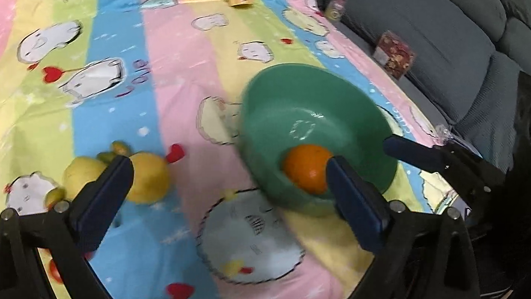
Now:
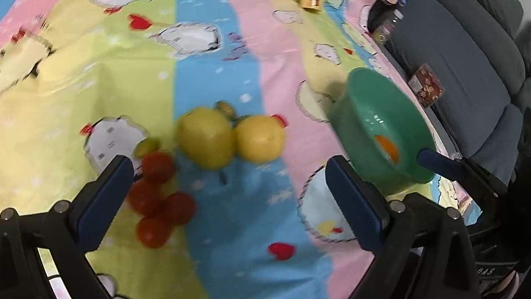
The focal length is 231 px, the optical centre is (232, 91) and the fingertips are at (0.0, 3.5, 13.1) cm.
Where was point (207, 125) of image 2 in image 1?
[77, 176]
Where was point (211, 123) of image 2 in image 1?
[82, 173]
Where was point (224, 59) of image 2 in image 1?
[117, 95]
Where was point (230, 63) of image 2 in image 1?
[123, 99]
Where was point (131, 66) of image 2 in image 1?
[38, 123]
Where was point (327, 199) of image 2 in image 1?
[233, 235]
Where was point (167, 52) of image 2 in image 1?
[67, 101]
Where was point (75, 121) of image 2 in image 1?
[1, 182]
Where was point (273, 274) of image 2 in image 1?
out of view
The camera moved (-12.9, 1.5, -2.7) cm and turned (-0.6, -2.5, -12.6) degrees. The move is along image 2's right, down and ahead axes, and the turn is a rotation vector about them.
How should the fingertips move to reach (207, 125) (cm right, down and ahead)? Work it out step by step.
In image 1: (77, 176)
Lens distortion: too large to triangulate
Estimated depth ≈ 20.9 cm
Right of the camera = (x - centre x) × depth / focal length = (207 - 232) × 20.9 / 231 = -2.3 cm
Down from the camera = (y - centre y) × depth / focal length = (125 - 91) × 20.9 / 231 = 3.1 cm
Offset = (right, down, depth) - fingertips = (-2.3, 3.1, 20.9) - (0.0, 3.5, 13.1) = (-2.3, -0.4, 7.8) cm
Would closing now pinch that exact spot? no
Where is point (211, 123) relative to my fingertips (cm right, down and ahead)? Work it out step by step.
In image 1: (82, 173)
Lens distortion: too large to triangulate
Estimated depth ≈ 21.2 cm
Right of the camera = (x - centre x) × depth / focal length = (211 - 232) × 21.2 / 231 = -1.9 cm
Down from the camera = (y - centre y) × depth / focal length = (123 - 91) × 21.2 / 231 = 2.9 cm
Offset = (right, down, depth) - fingertips = (-1.9, 2.9, 21.2) - (0.0, 3.5, 13.1) = (-1.9, -0.6, 8.1) cm
Would closing now pinch that exact spot? no
